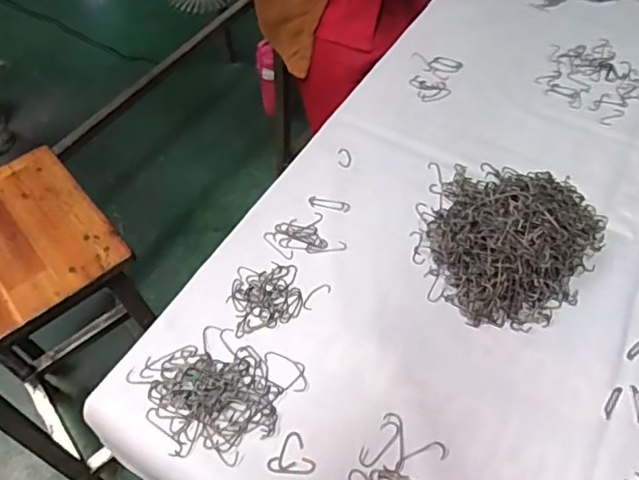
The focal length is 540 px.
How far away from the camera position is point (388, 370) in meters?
0.48

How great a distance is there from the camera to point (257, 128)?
185.1cm

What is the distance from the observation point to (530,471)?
42.8 cm

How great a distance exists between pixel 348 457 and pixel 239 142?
1.52 metres

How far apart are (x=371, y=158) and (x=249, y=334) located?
25.2cm

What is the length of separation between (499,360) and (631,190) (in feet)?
0.84

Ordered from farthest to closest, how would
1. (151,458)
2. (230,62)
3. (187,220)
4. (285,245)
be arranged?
(230,62) → (187,220) → (285,245) → (151,458)

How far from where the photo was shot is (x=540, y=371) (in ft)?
1.56

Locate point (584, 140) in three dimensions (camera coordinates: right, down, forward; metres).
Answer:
(0.305, -0.114, 0.621)

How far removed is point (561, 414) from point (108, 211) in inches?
55.33

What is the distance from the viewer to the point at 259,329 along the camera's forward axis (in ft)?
1.66

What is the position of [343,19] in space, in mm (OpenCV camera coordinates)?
(41, -377, 923)

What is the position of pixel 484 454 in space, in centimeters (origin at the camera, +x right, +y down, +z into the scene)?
(13.3, 17.3, 43.5)

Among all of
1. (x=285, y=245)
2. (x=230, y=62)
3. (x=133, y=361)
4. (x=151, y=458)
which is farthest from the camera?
(x=230, y=62)

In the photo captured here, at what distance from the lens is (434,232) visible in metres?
0.55

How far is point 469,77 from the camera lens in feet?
2.27

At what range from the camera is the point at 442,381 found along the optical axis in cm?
47.0

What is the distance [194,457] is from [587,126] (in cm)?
55.4

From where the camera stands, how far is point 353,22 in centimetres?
92.4

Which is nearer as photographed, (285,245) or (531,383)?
(531,383)

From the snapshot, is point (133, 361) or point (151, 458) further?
point (133, 361)

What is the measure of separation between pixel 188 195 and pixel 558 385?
1.30 meters

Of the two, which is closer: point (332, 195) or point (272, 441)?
point (272, 441)
